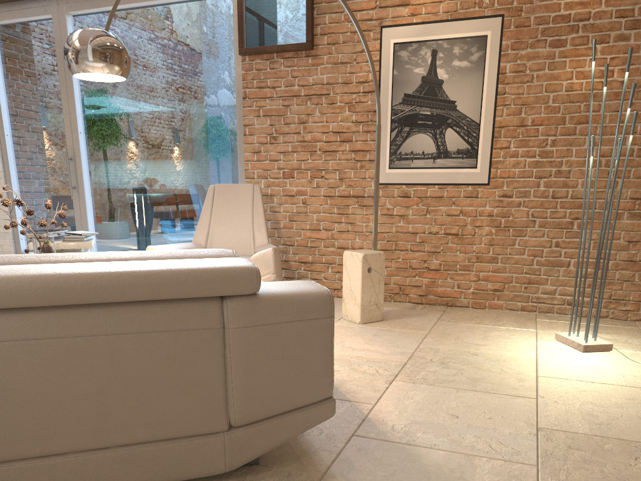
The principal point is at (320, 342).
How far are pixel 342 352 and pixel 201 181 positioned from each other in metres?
2.82

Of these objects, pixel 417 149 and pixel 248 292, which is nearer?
pixel 248 292

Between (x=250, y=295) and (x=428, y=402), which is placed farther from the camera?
(x=428, y=402)

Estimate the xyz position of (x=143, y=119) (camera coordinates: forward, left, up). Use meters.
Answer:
(5.31, 1.73, 2.16)

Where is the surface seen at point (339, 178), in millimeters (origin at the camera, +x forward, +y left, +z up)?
(4666, -163, 1402)

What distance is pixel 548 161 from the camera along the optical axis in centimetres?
408

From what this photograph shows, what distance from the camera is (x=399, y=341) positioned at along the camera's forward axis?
140 inches

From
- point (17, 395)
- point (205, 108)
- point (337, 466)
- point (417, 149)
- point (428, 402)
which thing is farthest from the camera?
point (205, 108)

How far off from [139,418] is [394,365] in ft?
5.63

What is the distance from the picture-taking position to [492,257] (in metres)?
4.39

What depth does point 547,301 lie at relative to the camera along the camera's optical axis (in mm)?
4329

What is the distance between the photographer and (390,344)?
11.4ft

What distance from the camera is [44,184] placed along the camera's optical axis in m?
5.93

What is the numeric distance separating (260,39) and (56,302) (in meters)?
3.94

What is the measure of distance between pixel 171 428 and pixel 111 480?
24 centimetres

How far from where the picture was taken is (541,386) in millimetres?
2761

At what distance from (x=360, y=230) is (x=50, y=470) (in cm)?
357

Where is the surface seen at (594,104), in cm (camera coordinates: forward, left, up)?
(389, -195, 169)

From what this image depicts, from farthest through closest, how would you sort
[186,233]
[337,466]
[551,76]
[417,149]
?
1. [186,233]
2. [417,149]
3. [551,76]
4. [337,466]

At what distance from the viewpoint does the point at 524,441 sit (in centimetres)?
216

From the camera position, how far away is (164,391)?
1664 millimetres

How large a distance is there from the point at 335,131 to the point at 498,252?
168 cm
